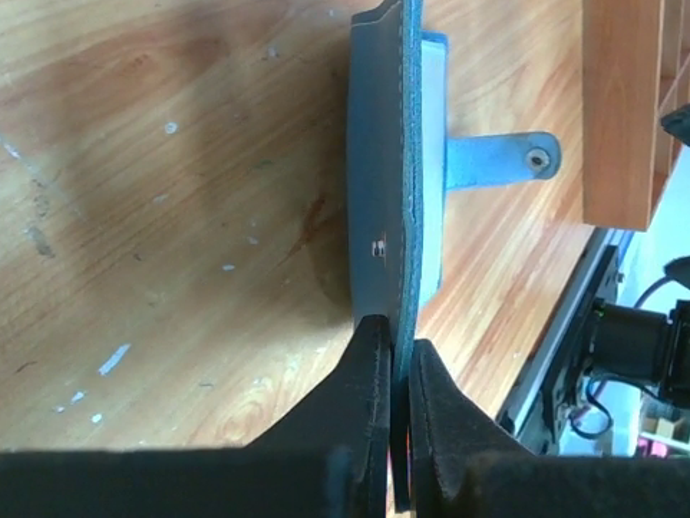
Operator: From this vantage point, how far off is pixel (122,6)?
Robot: Around 13.4 cm
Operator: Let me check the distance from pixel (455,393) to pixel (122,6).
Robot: Around 10.4 cm
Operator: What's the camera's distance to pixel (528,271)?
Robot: Around 38.1 cm
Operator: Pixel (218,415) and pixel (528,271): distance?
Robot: Around 25.6 cm
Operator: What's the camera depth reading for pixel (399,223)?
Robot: Around 11.0 cm
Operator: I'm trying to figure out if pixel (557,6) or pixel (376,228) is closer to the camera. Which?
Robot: Pixel (376,228)
